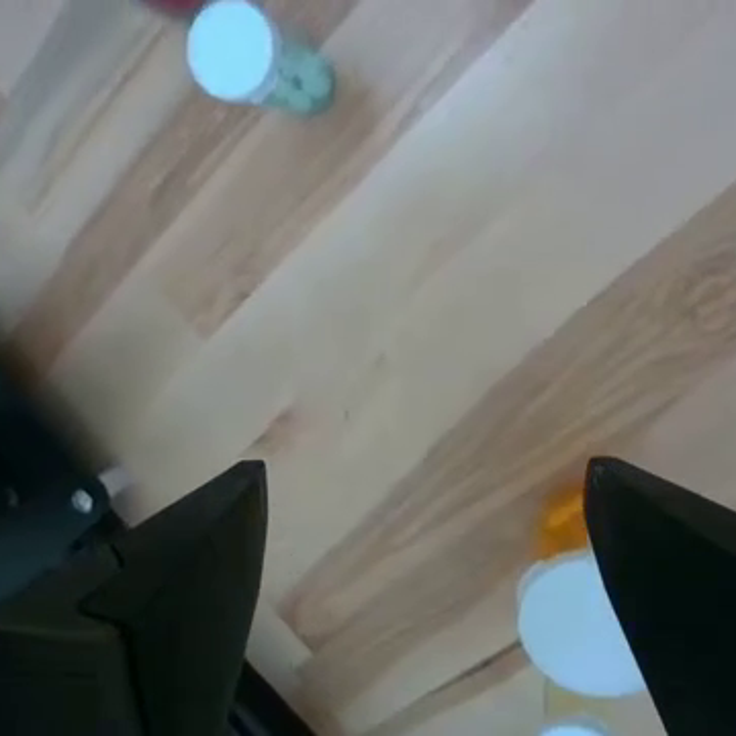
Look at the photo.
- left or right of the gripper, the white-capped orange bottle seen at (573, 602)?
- Right.
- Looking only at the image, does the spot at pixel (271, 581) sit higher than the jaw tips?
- No.
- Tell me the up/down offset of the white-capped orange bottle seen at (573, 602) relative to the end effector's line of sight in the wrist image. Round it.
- Down: 3 inches.
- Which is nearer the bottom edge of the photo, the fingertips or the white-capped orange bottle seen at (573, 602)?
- The white-capped orange bottle seen at (573, 602).
